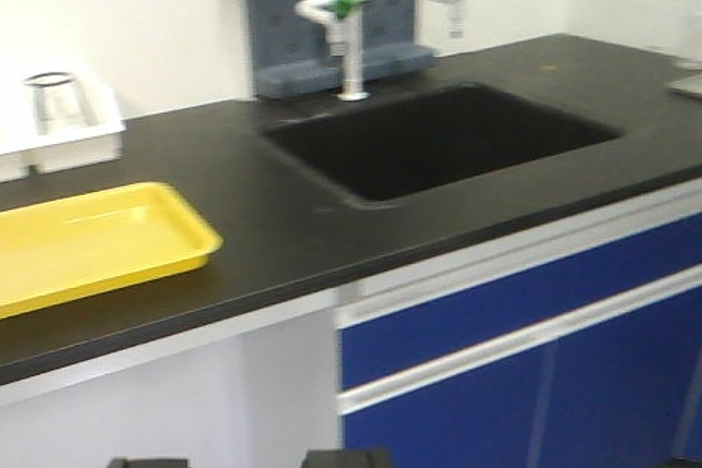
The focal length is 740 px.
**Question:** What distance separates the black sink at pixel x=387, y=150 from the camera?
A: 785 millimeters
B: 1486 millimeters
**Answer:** B

